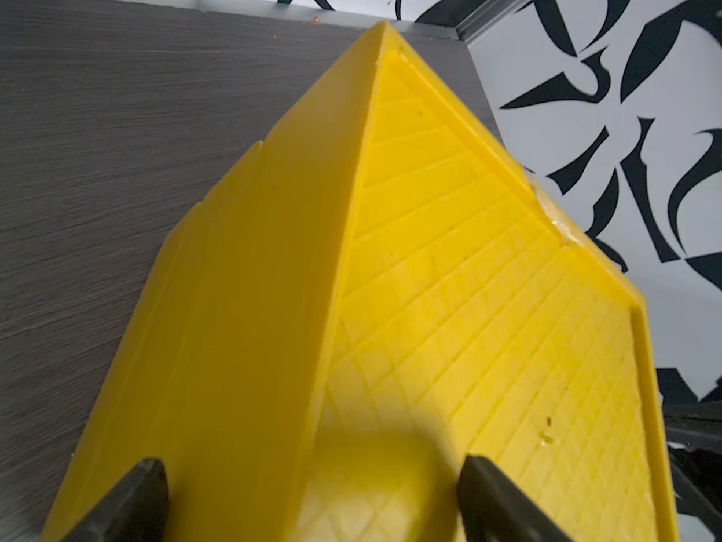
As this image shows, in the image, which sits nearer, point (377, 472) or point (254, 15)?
point (377, 472)

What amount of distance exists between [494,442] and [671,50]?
0.743 m

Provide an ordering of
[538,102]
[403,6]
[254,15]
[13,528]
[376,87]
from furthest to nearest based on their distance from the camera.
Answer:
[538,102], [403,6], [254,15], [13,528], [376,87]

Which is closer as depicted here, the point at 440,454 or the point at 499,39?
the point at 440,454

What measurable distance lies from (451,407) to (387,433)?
0.95 inches

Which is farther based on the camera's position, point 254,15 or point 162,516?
point 254,15

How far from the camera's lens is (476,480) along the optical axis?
8.9cm

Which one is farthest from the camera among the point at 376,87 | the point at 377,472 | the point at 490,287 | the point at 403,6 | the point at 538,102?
the point at 538,102

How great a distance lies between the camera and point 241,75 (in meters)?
0.357

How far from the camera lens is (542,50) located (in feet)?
2.351

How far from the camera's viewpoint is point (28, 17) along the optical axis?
23.8 centimetres

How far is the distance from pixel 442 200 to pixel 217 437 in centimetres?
8.8

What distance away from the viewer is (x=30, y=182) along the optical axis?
221 mm

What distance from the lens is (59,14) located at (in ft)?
0.834

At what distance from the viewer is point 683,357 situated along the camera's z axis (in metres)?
0.739

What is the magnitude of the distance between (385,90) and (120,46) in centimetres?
28.4

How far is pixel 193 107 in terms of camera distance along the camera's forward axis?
314 millimetres

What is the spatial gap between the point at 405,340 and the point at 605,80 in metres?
0.759

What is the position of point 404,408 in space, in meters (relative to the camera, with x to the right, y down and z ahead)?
(0.009, 0.028, 0.089)

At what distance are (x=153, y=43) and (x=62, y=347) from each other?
0.239 m

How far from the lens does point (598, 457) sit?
0.150 meters

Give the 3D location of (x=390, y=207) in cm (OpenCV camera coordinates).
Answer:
(0.7, -1.6, 10.5)

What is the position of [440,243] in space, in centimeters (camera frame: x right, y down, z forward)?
(2.2, -0.8, 11.7)
